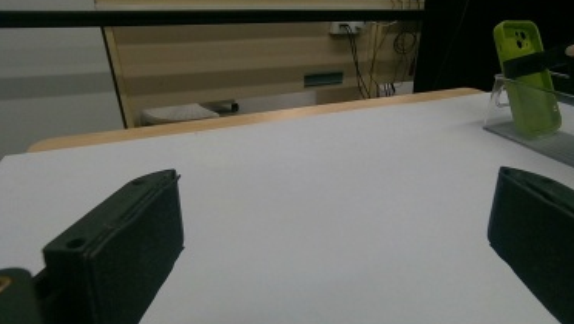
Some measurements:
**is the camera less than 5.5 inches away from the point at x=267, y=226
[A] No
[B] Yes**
[A]

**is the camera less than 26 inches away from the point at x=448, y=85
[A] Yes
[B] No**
[B]

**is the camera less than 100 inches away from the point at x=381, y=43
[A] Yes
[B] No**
[A]

